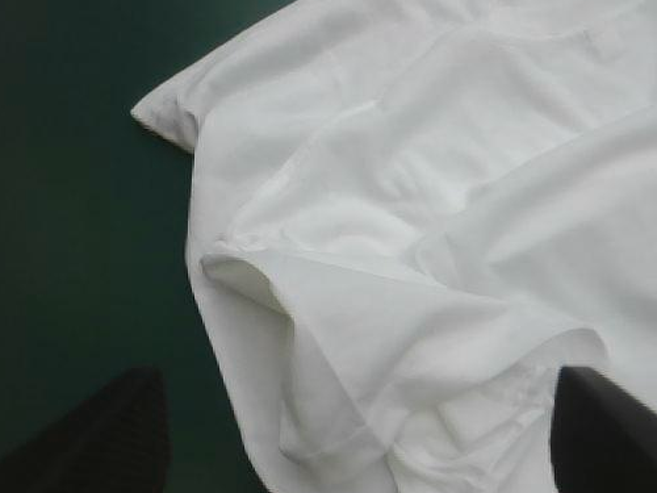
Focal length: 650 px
Which of pixel [602, 459] or pixel [205, 459] is the shorter distance from the camera? Tell me briefly.
=> pixel [602, 459]
Which of pixel [129, 359] or pixel [129, 395] is the shorter distance from the camera? Tell me briefly.
=> pixel [129, 395]
Which of pixel [20, 345] or pixel [155, 472] is the shorter distance from the camera? Tell me briefly.
=> pixel [155, 472]
please estimate depth for pixel [28, 242]
Tell me briefly.
=> Around 31.8 cm.
